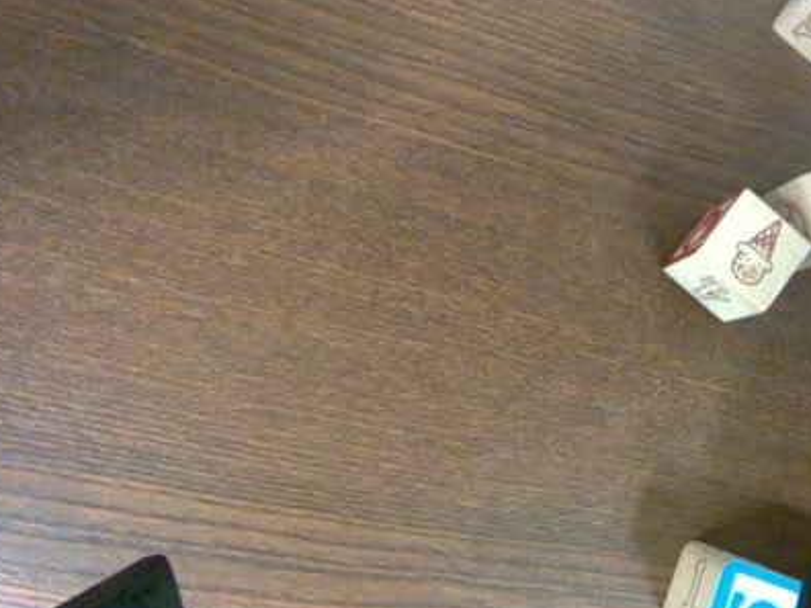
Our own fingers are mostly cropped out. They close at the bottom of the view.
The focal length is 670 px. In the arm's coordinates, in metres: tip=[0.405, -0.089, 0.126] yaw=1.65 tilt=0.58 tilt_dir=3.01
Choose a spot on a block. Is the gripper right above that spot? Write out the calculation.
Block: pixel (742, 252)
Spot straight below the gripper: (437, 492)
Offset right in the picture: about 0.096 m
Offset up in the picture: about 0.080 m
Picture right, in the arm's axes = (cos(yaw), sin(yaw)) = (cos(1.65), sin(1.65)) = (-0.079, 0.997)
Picture up, in the arm's axes = (-sin(yaw), cos(yaw)) = (-0.997, -0.079)
Move = offset right * picture right + offset up * picture up = 0.096 * (-0.079, 0.997) + 0.080 * (-0.997, -0.079) = (-0.087, 0.089) m
Target = tip + move = (0.405, -0.089) + (-0.087, 0.089) = (0.318, 0.000) m
Distance to move = sqrt((-0.087)^2 + 0.089^2) = 0.124 m
Lined up (within 0.02 m)? 0.124 >= 0.02, so no
